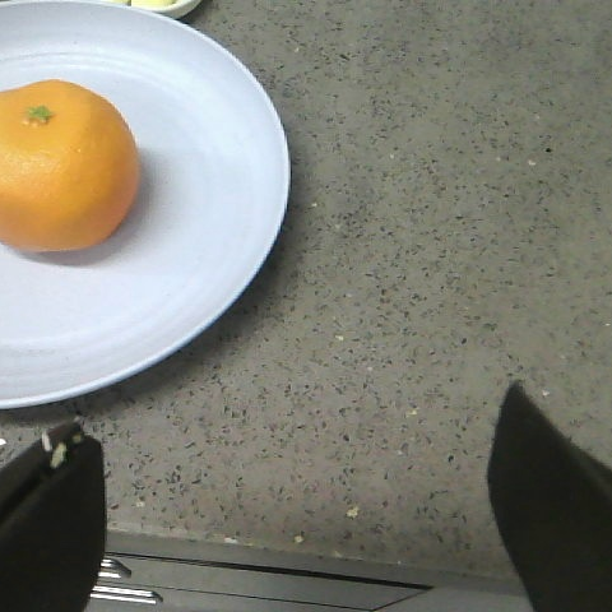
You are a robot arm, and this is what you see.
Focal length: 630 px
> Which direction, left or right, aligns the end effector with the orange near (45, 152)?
Left, judging by the image.
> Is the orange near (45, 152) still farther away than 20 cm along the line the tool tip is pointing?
No
